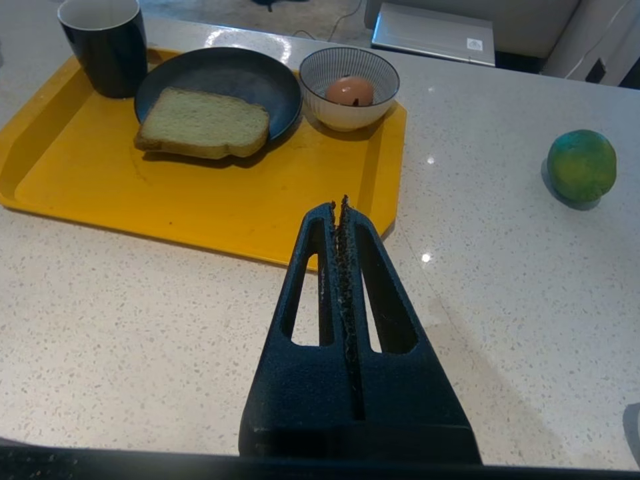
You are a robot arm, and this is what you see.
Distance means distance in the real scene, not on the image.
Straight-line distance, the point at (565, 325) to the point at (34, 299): 48 centimetres.
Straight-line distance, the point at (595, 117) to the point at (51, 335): 68 centimetres.
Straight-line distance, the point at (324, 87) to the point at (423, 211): 20 centimetres.
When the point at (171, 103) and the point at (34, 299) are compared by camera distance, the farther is the point at (171, 103).
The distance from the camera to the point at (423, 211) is 46 centimetres.
